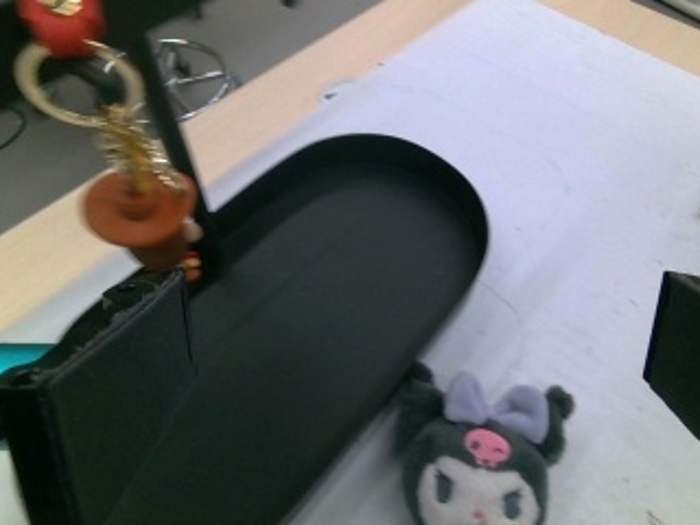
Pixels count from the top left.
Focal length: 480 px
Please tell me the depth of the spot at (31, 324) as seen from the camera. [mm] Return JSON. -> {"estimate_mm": 293}
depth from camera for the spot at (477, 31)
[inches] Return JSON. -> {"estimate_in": 17.9}
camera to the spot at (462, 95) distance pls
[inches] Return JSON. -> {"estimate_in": 15.9}
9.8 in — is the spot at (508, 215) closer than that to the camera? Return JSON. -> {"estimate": false}
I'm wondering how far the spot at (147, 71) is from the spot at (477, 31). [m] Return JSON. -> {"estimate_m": 0.372}
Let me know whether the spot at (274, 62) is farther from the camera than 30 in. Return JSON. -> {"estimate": true}
